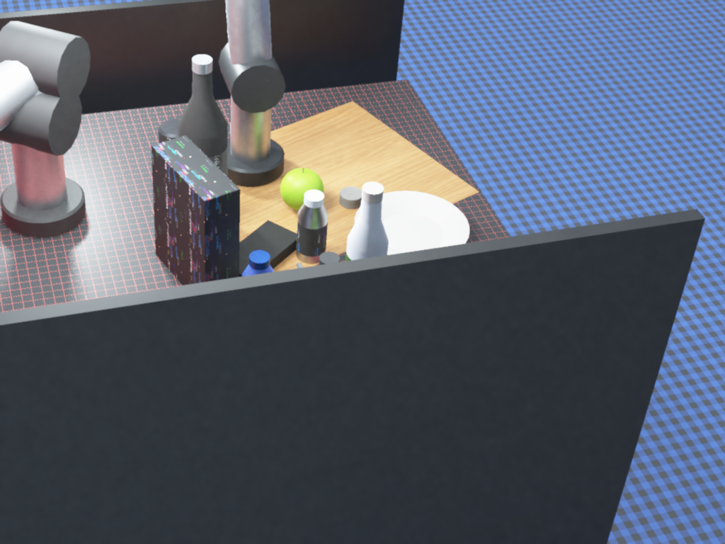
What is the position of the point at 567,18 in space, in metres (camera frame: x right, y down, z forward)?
(0.649, -0.802, 4.026)

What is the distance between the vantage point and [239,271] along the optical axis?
1952 mm

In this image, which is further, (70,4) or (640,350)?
(70,4)

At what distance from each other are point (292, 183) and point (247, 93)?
162 millimetres

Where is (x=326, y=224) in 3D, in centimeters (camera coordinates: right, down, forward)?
(-5.6, -7.4, 198.0)

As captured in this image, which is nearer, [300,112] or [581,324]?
[581,324]

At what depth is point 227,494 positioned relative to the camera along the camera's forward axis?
1.599m

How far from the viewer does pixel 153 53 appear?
235.9cm

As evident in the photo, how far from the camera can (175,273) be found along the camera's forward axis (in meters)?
1.956

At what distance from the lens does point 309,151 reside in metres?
2.257

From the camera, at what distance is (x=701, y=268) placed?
10.092 feet

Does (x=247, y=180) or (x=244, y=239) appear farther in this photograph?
(x=247, y=180)

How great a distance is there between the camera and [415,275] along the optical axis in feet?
4.794

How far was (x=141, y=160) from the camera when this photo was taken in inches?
86.55

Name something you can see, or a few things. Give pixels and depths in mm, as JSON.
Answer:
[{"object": "cylinder", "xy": [350, 197], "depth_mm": 2122}, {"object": "box", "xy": [194, 214], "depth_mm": 1820}]

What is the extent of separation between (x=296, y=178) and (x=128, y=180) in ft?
0.971

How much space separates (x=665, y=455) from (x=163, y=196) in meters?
1.245

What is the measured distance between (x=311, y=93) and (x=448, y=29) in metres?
1.603
